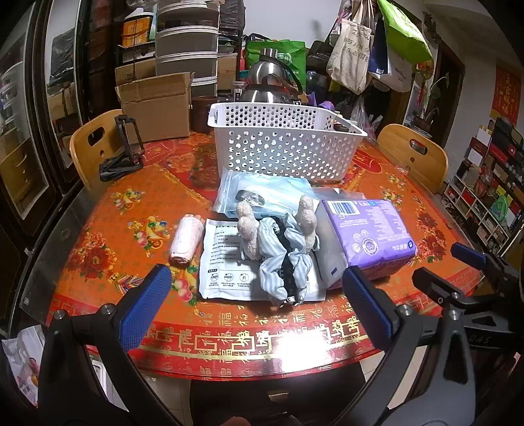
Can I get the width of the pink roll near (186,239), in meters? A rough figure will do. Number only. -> 0.03
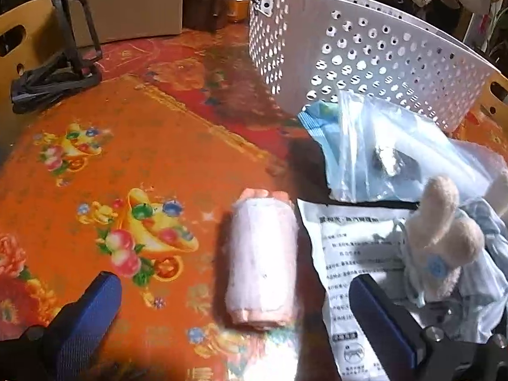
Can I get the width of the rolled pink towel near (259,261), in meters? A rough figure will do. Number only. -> 0.03
